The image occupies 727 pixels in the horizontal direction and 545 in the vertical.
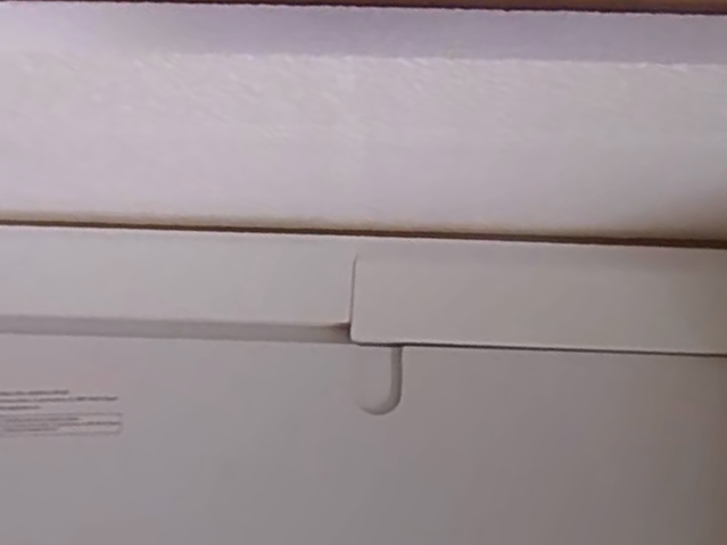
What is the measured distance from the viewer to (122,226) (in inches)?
17.06

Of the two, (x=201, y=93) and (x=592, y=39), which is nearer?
(x=592, y=39)

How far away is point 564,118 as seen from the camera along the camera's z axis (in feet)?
1.024

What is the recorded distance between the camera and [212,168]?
366 millimetres

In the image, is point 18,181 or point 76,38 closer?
point 76,38

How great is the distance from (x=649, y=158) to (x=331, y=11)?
0.159 m

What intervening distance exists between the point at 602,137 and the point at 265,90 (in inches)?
5.63

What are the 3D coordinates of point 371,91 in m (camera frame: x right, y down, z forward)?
(0.003, -0.070, 0.296)

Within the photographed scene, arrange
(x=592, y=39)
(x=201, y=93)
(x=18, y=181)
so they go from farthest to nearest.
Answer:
1. (x=18, y=181)
2. (x=201, y=93)
3. (x=592, y=39)

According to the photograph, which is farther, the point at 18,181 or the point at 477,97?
the point at 18,181

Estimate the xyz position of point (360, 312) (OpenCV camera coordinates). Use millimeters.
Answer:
(-1, 21, 391)

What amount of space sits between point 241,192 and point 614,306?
0.652 ft

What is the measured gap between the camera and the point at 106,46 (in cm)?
28.3

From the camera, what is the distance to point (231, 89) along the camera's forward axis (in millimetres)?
301

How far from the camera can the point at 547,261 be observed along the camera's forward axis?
407 millimetres

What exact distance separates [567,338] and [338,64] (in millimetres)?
186

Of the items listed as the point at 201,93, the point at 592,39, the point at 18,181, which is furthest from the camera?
the point at 18,181

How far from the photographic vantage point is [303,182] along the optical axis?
374 mm

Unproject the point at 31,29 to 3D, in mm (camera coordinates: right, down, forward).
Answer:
(-122, -90, 286)

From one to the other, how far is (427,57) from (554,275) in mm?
167

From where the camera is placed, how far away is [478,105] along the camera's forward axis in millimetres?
304

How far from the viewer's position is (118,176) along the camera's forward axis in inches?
14.87

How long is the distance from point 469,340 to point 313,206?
4.17 inches
